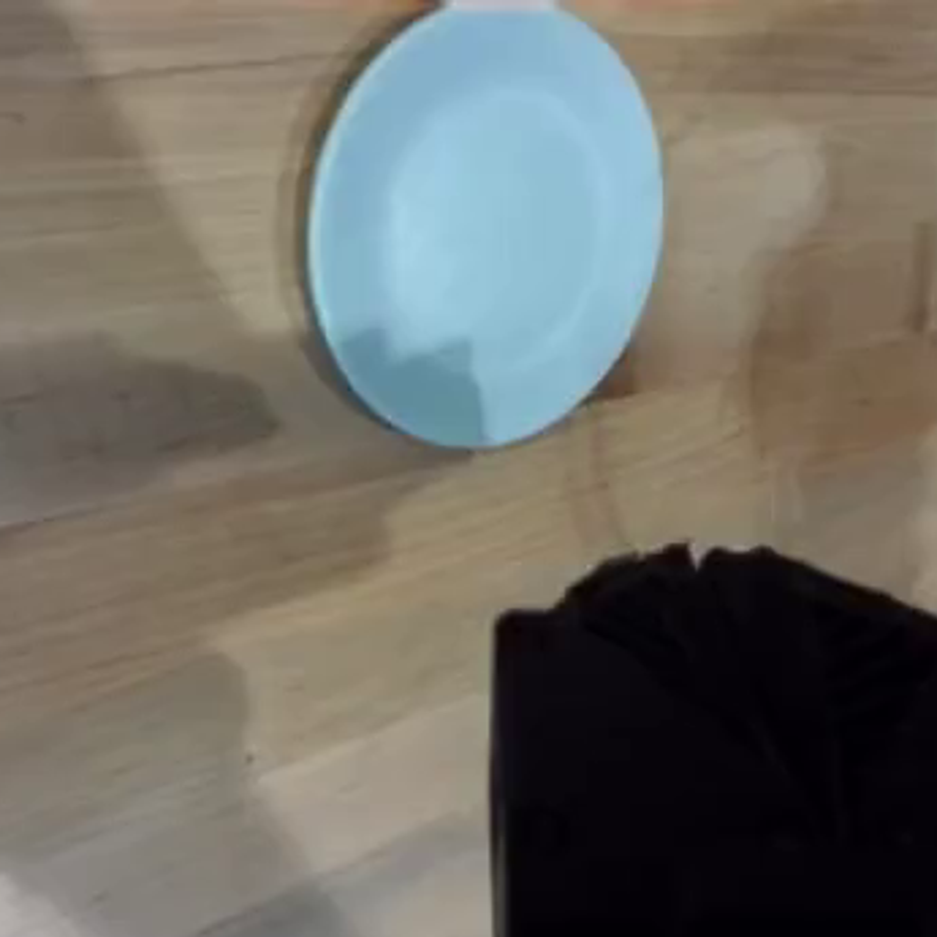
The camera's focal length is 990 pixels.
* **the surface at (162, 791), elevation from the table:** 0.000m
